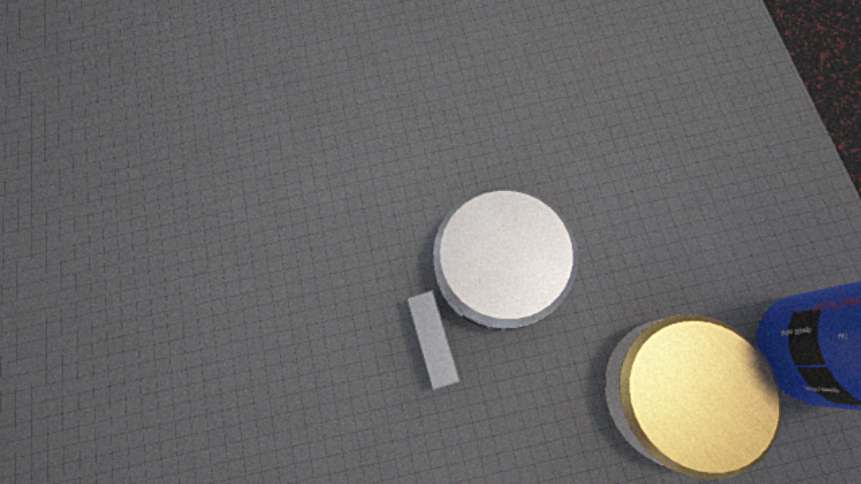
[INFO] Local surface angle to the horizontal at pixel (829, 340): 90°
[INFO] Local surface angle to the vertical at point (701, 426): 90°
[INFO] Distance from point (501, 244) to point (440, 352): 2.9 in
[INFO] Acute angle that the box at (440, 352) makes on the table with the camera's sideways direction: 73°
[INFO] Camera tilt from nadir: 15°
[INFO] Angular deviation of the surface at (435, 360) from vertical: 90°
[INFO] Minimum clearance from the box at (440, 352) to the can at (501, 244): 0.2 in
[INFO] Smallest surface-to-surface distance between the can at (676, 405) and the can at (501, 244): 1.7 in
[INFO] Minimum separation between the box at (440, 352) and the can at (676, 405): 3.4 in
